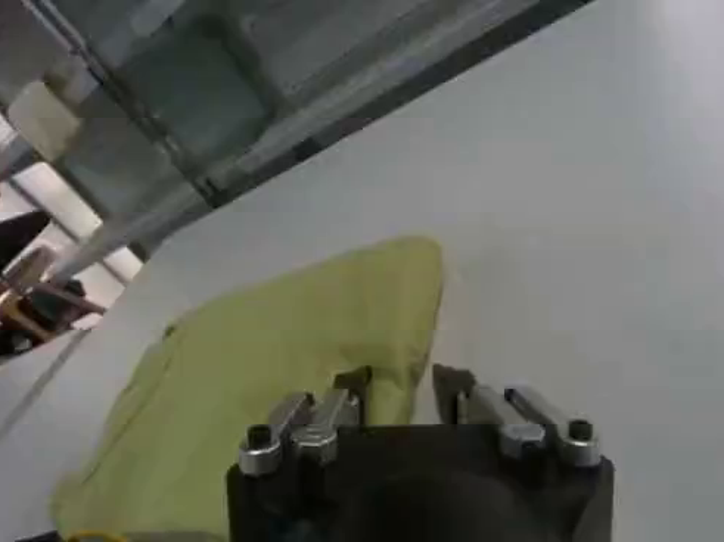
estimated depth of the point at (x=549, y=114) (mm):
348
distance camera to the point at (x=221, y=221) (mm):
681
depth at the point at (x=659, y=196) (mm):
227
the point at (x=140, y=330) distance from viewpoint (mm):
550
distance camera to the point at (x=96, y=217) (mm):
2031
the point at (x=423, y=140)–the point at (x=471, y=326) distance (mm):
257
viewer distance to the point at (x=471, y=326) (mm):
243
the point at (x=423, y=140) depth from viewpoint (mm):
453
